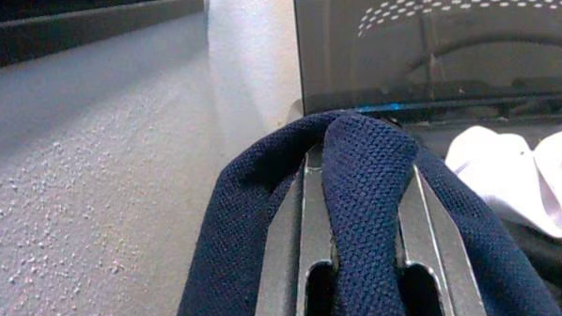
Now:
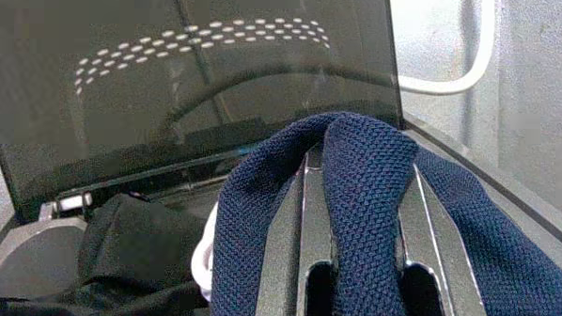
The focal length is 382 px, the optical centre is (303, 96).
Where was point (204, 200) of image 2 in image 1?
[440, 137]
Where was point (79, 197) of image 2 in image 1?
hidden
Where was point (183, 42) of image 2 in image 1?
[447, 2]
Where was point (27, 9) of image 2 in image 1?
out of view
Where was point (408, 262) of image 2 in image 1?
on the gripper
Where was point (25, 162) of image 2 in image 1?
[314, 81]
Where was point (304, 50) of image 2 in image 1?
[550, 19]
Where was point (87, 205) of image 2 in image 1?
hidden
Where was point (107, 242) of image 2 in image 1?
hidden
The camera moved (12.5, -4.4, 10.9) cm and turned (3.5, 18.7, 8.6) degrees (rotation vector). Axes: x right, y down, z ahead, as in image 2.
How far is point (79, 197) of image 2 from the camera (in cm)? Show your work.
In image 1: hidden, so can't triangulate
Depth ≈ 37.6 cm
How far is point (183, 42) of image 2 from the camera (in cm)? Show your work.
In image 1: (447, 2)
Lens distortion: small
Corrected for the turn = (447, 2) rotated by (-3.5, -18.7, -8.6) degrees = (303, 21)
Disparity in x = 303 − 183 = 120 px
Pixels from centre = 303 − 303 = 0 px
Depth = (focal length × move right − pixels from centre × move ahead) ÷ disparity = (382 × 12.5 − 0 × 10.9) ÷ 120 = (4775 − 0) ÷ 120 = 4775 ÷ 120 = 39.8 cm
